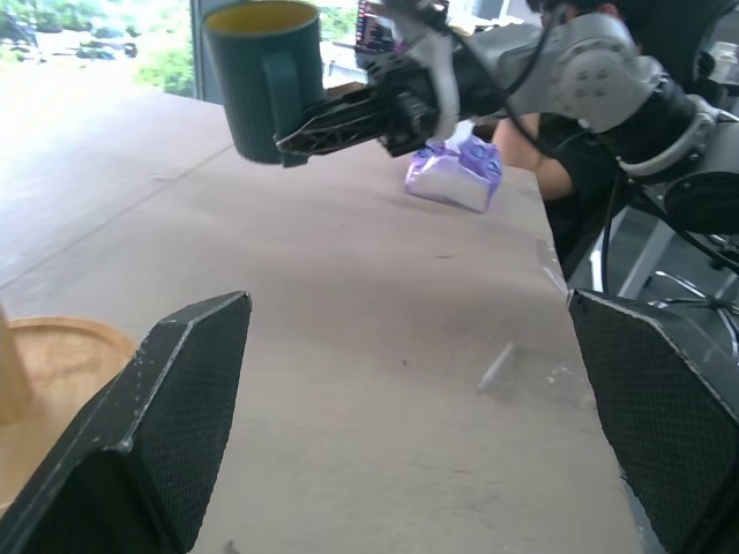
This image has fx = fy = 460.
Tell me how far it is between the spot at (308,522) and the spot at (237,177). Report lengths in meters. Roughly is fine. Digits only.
0.38
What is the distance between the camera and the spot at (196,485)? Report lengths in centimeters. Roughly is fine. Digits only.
7
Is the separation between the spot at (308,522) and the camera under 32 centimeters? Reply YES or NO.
YES
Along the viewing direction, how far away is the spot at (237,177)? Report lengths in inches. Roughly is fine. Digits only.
19
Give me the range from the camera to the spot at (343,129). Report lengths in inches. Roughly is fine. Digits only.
12
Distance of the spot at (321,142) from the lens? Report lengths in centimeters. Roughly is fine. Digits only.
30
